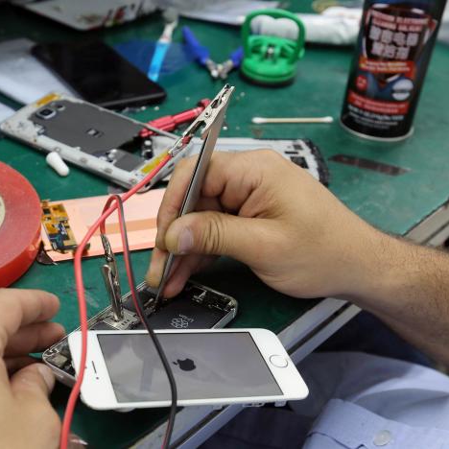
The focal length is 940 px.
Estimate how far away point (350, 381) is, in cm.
69.0
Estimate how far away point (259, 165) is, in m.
0.578
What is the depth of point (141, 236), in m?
0.627
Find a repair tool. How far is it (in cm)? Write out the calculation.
Pixel: (202, 162)
Edge pixels: (154, 308), (225, 85)
Apparent size = √((225 - 154)² + (308 - 85)²) = 234 px
Real size ≈ 12.8 cm
Distance = focal length · real size / apparent size = 940 · 12.8 / 234 = 51.4 cm
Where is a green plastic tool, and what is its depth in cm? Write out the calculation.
Pixel: (271, 49)
Edge pixels: (266, 84), (277, 10)
Apparent size = √((277 - 266)² + (84 - 10)²) = 75 px
Real size ≈ 6.9 cm
Distance = focal length · real size / apparent size = 940 · 6.9 / 75 = 86.5 cm
